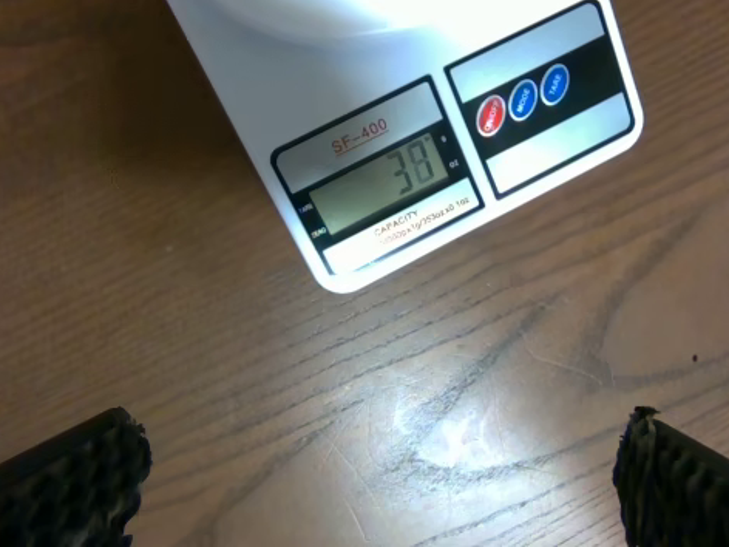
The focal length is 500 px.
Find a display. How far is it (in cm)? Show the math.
Position in the image: (406, 170)
Edges: (322, 216), (438, 154)
Span in the image = √((438 − 322)² + (216 − 154)²) = 132 px
Actual span ≈ 5.0 cm
Distance from the camera = focal length × actual span / span in the image = 500 × 5.0 / 132 = 18.9 cm
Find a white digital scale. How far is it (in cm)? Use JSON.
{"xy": [423, 104], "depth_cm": 18.8}
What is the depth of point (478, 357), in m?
0.225
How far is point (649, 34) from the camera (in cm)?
22.0
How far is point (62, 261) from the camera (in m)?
0.196
